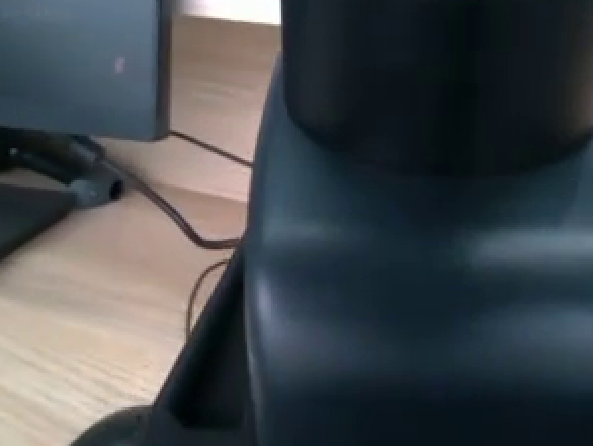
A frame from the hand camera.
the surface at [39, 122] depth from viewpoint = 14.5 inches
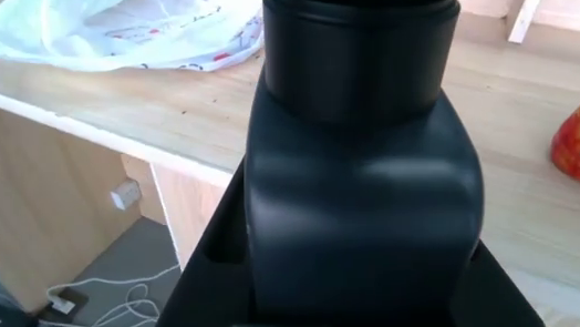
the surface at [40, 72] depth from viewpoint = 15.8 inches
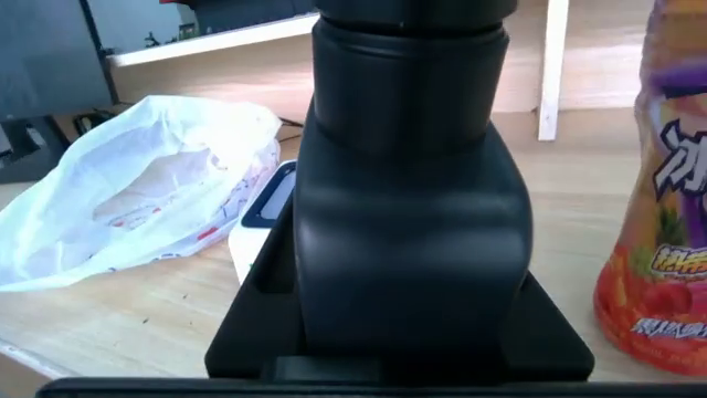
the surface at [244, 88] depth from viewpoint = 27.0 inches
